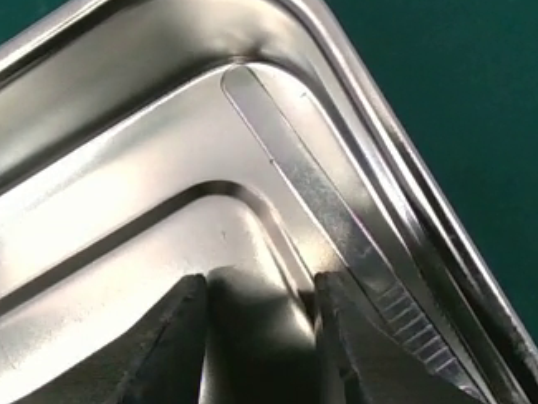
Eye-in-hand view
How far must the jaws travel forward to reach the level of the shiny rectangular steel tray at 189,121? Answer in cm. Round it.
3
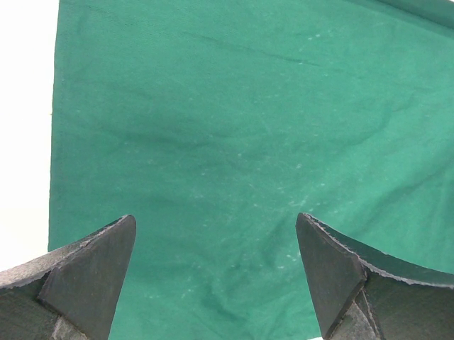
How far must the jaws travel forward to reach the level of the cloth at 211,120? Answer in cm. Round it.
11
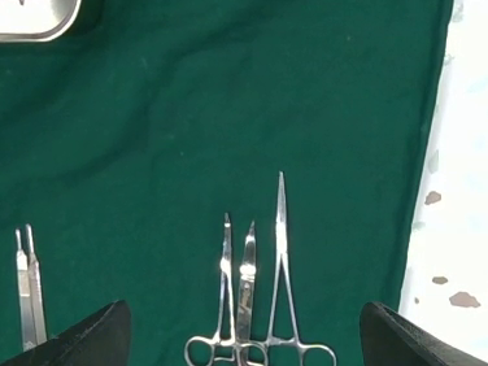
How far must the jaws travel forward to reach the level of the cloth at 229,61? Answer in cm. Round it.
22
